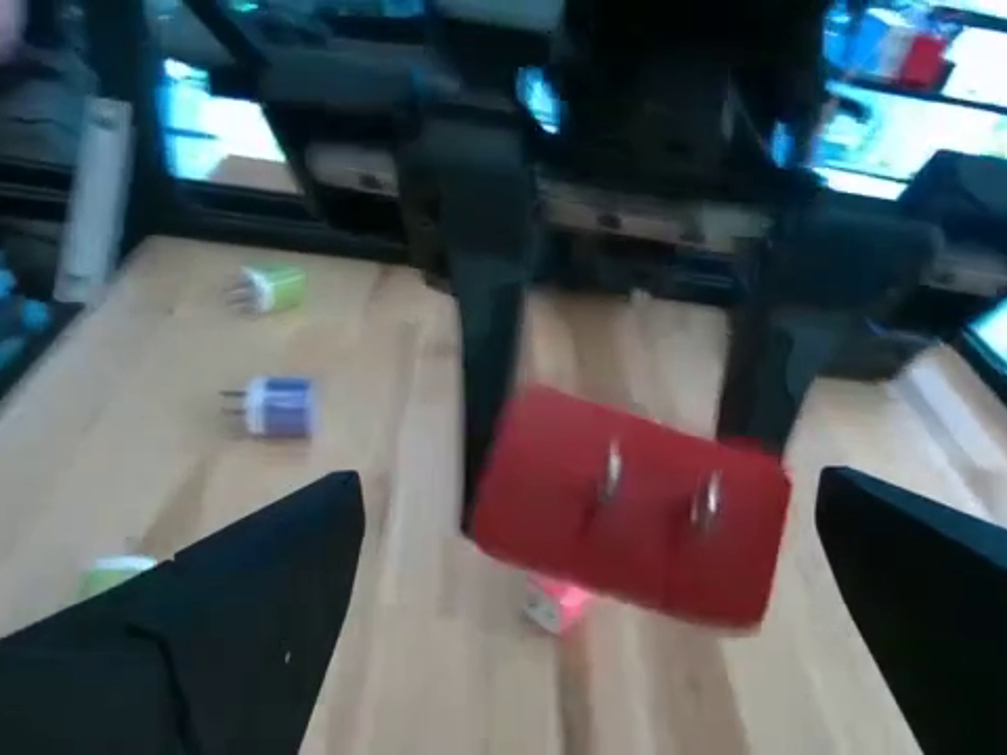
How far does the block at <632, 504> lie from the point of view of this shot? 10.5 centimetres
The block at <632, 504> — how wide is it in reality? 2.8 centimetres
